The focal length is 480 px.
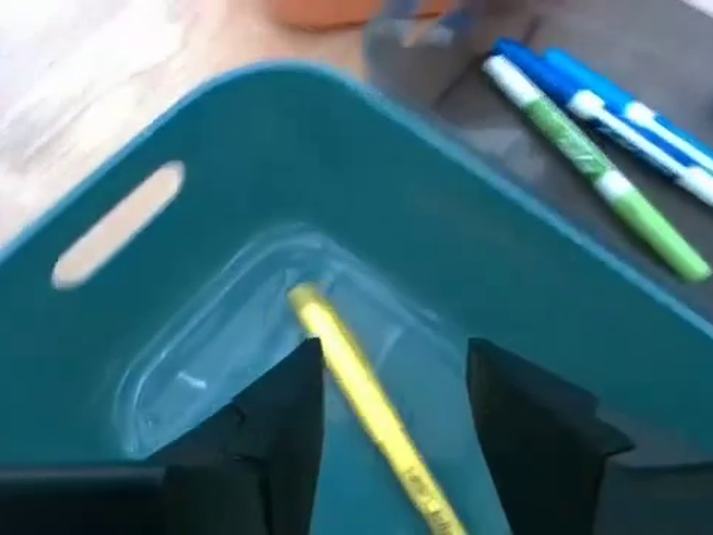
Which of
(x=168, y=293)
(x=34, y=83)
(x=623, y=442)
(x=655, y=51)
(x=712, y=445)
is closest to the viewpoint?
(x=623, y=442)

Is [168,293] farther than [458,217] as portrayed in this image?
Yes

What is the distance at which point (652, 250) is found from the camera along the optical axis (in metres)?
0.214

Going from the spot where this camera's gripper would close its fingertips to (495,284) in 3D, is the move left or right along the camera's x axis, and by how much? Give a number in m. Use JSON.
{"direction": "right", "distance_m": 0.037}

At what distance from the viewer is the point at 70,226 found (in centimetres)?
12.2

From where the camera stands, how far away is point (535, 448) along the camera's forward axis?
0.244 feet

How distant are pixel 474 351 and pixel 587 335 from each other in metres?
0.062

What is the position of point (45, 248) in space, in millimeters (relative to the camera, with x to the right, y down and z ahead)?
(-79, -5, 120)

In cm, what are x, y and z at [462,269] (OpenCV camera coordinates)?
(3.5, 0.1, 16.1)

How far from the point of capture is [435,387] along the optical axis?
7.29 inches

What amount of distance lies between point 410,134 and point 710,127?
0.194m

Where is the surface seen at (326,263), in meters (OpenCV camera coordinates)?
(-0.012, -0.001, 0.197)

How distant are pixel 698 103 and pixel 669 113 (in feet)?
0.059

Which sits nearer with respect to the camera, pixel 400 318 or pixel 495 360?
pixel 495 360

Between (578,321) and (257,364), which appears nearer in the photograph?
(578,321)

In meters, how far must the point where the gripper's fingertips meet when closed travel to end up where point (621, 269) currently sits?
0.064

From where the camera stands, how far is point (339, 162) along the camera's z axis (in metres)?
0.159

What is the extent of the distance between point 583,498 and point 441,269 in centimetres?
11.1

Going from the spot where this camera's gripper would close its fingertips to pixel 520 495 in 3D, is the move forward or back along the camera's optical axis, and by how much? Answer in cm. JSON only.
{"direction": "back", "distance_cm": 3.0}

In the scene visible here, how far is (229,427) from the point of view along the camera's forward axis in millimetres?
66

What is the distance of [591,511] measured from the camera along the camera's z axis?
0.061 meters

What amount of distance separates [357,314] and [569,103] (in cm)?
14.8

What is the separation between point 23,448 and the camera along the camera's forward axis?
0.128m

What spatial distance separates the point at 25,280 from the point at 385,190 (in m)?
0.104

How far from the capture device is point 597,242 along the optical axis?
0.124 meters

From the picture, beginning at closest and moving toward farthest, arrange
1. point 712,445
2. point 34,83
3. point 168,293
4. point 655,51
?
1. point 712,445
2. point 168,293
3. point 34,83
4. point 655,51

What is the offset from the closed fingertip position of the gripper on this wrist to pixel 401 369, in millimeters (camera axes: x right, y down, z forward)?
(10, 19, 77)
